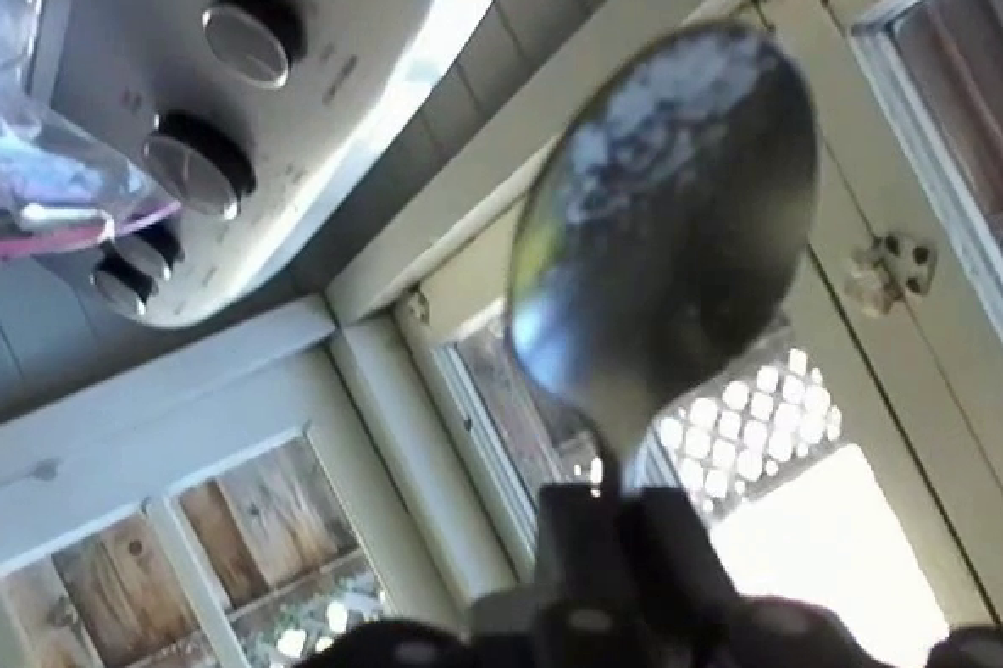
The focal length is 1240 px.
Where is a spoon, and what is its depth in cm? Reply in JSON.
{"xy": [666, 222], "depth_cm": 14.9}
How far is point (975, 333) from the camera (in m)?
0.716
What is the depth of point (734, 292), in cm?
15.2
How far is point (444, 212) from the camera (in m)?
1.171
